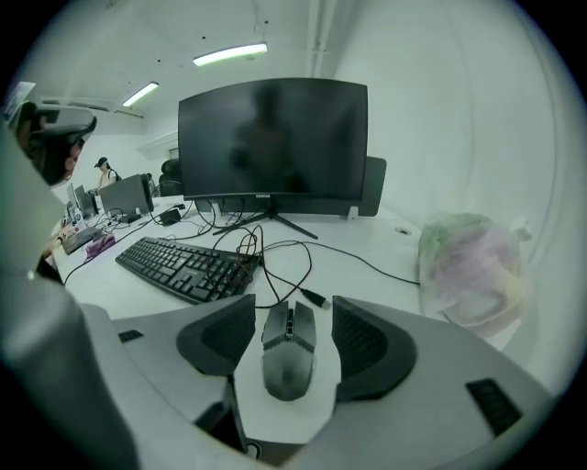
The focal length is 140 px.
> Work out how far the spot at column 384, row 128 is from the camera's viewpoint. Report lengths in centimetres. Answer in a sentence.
Looking through the camera, the spot at column 384, row 128 is about 73 centimetres away.
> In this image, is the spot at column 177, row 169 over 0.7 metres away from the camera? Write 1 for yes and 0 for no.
1
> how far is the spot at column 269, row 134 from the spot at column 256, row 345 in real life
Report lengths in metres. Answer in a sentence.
As the crow flies, the spot at column 256, row 345 to the spot at column 269, row 134 is 0.47 metres.
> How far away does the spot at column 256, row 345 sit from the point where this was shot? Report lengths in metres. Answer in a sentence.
The spot at column 256, row 345 is at a depth of 0.15 metres.
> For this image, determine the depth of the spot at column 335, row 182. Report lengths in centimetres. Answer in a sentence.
The spot at column 335, row 182 appears at a camera distance of 39 centimetres.
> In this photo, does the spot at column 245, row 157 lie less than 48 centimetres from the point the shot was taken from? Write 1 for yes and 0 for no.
1
